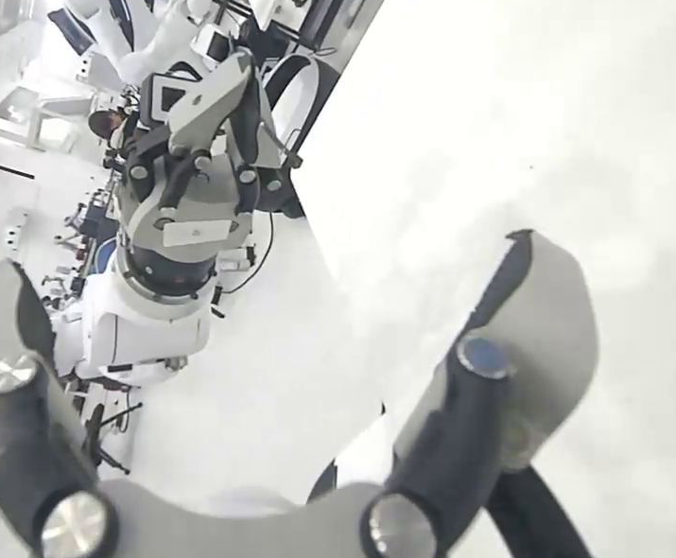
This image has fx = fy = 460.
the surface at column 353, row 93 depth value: 20.0 inches.
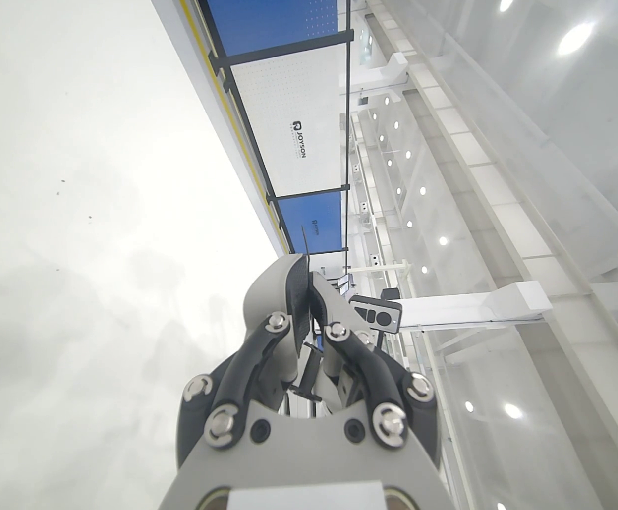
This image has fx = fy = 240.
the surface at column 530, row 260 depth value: 134.8 inches.
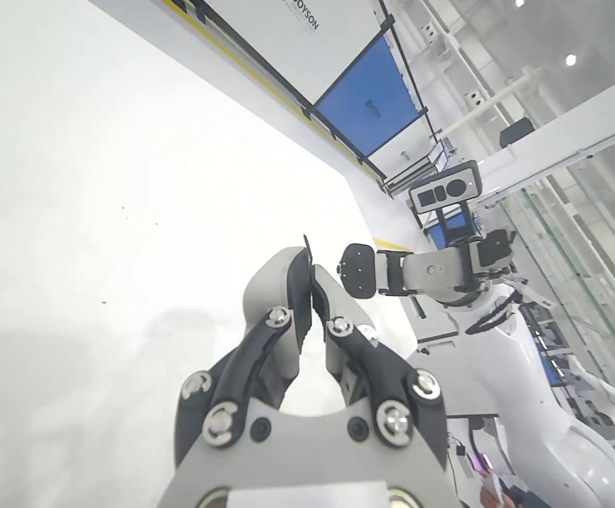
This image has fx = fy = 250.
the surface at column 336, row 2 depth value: 68.1 inches.
